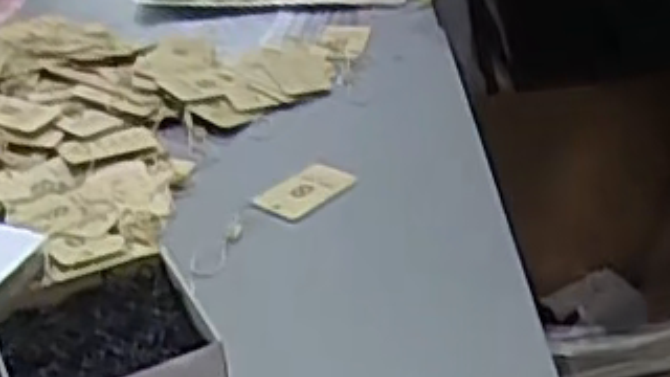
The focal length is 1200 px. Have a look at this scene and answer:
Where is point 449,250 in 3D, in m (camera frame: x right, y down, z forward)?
(0.064, 0.034, 0.676)

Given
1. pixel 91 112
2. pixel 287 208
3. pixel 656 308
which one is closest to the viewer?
pixel 287 208

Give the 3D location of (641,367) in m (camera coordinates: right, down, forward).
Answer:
(0.225, 0.131, 0.901)

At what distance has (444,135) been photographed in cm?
77.7

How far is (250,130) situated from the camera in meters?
0.84

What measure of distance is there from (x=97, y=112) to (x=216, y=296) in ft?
0.77

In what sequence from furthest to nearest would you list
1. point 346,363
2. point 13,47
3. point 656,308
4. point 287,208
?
point 656,308, point 13,47, point 287,208, point 346,363

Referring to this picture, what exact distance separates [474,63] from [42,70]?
18.58 inches

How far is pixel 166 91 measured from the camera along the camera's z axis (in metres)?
0.87

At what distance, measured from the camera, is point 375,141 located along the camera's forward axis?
2.706 feet

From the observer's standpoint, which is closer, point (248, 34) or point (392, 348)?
point (392, 348)

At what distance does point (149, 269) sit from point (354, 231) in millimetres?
141

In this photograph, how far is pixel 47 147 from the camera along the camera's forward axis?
0.81 metres

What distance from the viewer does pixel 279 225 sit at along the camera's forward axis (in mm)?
746

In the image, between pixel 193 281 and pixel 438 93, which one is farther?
pixel 438 93

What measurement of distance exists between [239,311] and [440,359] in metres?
0.11

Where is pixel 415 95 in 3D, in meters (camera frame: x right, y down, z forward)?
(0.057, -0.066, 0.859)

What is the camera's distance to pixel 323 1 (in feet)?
3.40

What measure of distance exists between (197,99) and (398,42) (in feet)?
0.60

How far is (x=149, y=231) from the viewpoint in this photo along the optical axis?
734mm

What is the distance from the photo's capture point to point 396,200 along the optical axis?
0.74 metres

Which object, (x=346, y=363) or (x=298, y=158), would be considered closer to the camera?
(x=346, y=363)

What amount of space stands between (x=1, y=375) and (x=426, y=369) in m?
0.22
